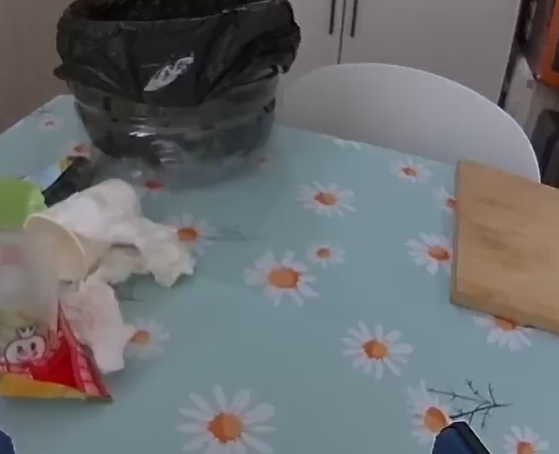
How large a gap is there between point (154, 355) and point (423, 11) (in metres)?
1.332

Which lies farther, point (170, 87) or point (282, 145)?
point (282, 145)

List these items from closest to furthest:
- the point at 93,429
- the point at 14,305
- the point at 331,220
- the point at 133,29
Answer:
the point at 14,305, the point at 93,429, the point at 133,29, the point at 331,220

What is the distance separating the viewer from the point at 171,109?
467 millimetres

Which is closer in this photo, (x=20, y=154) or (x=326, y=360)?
(x=326, y=360)

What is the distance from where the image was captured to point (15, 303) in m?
0.290

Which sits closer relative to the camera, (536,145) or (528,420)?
(528,420)

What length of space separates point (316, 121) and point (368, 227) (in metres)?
0.258

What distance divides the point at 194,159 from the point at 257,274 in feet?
0.465

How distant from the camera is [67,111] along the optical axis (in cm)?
69.6

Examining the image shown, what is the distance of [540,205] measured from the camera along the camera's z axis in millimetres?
560

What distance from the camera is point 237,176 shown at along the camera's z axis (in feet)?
1.882

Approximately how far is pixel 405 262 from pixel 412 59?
114.7cm

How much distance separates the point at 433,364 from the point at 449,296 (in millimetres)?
84

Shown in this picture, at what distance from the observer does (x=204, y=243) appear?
47.6 cm

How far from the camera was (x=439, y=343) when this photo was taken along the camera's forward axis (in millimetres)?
401

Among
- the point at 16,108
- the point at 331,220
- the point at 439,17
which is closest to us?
the point at 331,220

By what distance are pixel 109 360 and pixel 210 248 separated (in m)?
0.163

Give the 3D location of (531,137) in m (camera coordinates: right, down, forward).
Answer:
(0.674, -0.249, 1.256)

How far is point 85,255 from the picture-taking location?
1.268 feet

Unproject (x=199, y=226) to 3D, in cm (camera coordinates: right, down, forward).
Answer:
(-7.7, -0.1, 49.7)

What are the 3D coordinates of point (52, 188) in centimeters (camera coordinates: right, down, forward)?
(-23.0, -4.4, 49.5)

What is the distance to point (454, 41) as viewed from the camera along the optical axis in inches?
54.48
